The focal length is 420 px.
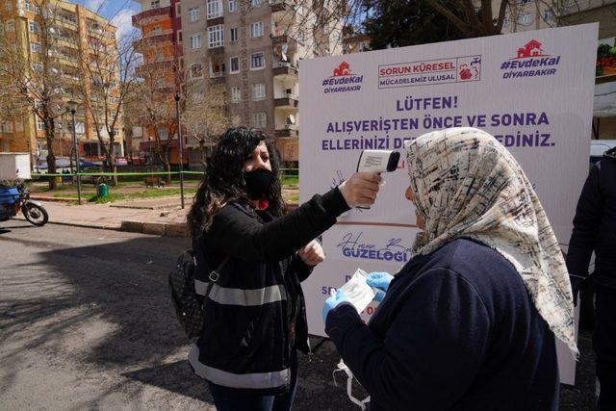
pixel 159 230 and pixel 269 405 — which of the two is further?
pixel 159 230

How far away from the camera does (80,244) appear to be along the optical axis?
866 cm

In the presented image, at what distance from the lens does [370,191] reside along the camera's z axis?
1433mm

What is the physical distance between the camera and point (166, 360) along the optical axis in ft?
12.0

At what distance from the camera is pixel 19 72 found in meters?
19.5

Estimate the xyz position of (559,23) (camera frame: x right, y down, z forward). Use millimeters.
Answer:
(4510, -3260, 7500)

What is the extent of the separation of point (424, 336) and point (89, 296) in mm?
5328

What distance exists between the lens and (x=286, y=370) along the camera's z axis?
1745 millimetres

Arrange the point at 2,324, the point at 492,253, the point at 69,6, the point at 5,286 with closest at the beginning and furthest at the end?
the point at 492,253 → the point at 2,324 → the point at 5,286 → the point at 69,6

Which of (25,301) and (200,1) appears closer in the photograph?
(25,301)

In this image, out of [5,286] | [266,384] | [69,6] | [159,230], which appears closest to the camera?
[266,384]

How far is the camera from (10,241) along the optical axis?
9055 mm

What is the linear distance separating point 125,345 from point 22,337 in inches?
44.0

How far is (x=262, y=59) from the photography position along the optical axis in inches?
1528

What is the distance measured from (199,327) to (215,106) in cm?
3056

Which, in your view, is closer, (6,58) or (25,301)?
(25,301)

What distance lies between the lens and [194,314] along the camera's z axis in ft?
5.76

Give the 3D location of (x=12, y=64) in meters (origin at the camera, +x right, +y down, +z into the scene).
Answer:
(-13.72, -6.56, 19.41)

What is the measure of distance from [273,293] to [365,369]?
0.63m

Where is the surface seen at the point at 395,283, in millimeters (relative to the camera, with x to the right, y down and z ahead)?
(257, 230, 1233)

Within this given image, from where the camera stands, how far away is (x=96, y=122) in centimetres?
2225

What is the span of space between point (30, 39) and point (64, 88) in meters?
9.89

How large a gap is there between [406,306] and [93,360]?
3558mm
